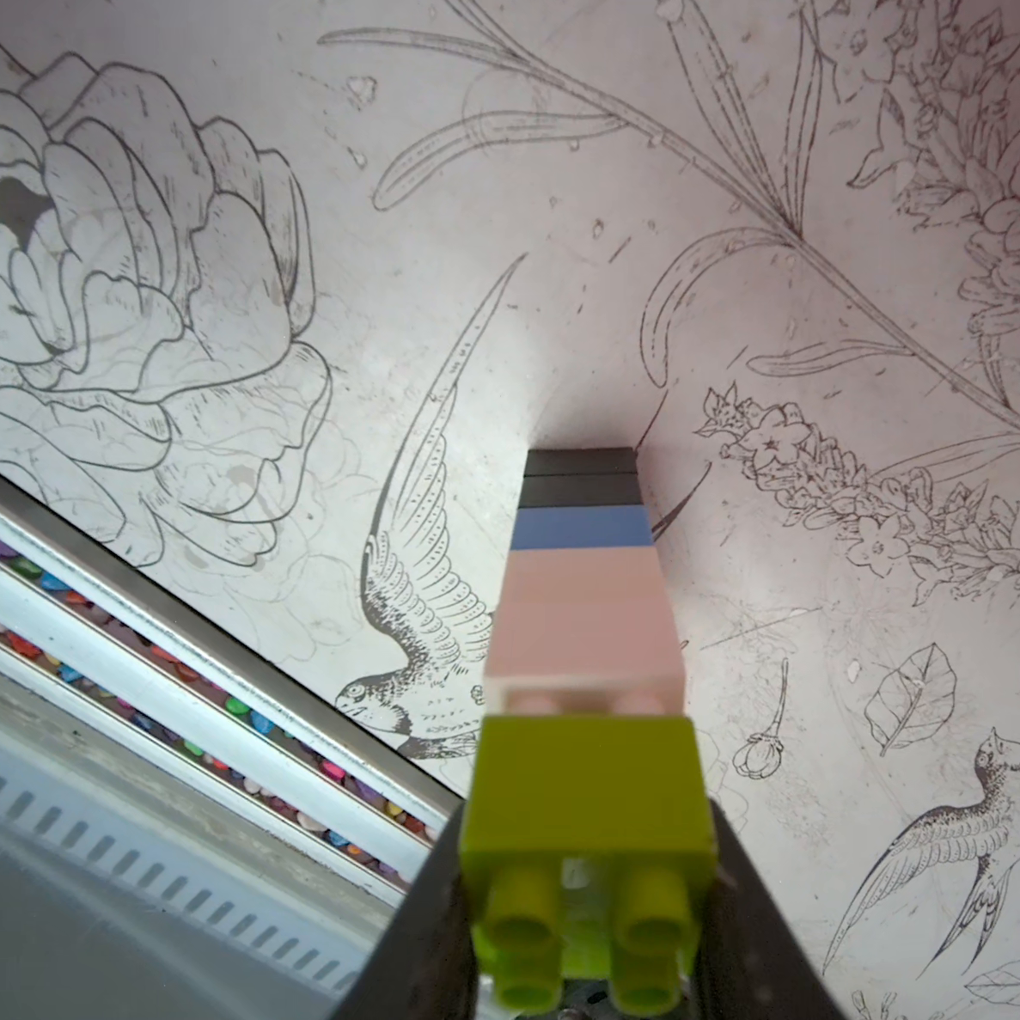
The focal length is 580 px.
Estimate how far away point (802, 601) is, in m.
0.198
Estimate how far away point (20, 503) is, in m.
0.181
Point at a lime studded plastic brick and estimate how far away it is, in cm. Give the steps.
Location: (590, 853)
Endpoints: (460, 862), (714, 867)
Size in pixels = sqrt((714 - 460)^2 + (867 - 862)^2) = 254 px
True size: about 2.9 cm
Depth = focal length * true size / size in pixels = 580 * 2.9 / 254 = 6.6 cm
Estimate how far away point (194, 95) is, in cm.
13.9
